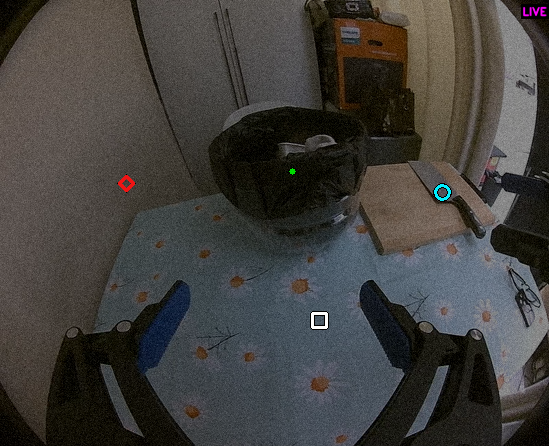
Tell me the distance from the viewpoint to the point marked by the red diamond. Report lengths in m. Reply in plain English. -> Around 0.54 meters.
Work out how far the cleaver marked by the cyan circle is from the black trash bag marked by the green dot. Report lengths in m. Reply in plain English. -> Roughly 0.40 meters.
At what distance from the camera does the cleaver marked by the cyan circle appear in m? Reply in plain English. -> The camera is 0.37 meters from the cleaver marked by the cyan circle.
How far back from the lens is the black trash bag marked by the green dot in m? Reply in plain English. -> It's roughly 0.21 meters from the lens.
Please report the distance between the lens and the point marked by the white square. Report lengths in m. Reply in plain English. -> Roughly 0.27 meters.
